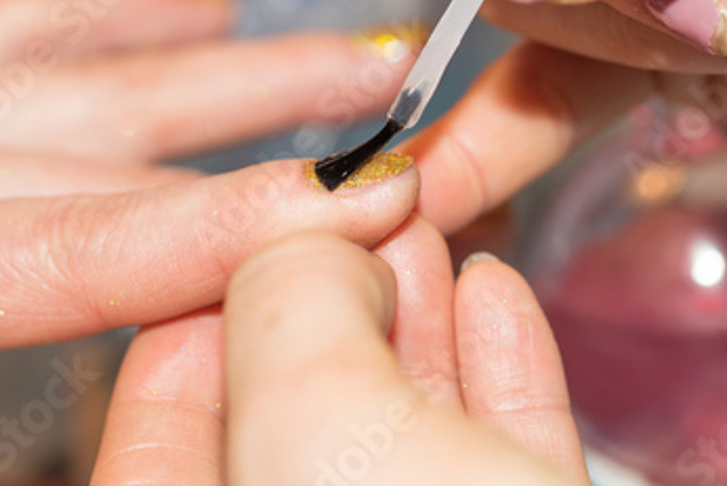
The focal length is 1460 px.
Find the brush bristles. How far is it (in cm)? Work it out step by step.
Pixel: (354, 156)
Opposite edges: (318, 179), (400, 125)
Apparent size = √((400 - 318)² + (179 - 125)²) = 98 px
Physical size ≈ 1.2 cm
Distance from the camera = focal length · physical size / apparent size = 1460 · 1.2 / 98 = 17.9 cm
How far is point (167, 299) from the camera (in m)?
0.19
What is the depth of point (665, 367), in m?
0.22
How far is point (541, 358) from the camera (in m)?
0.18
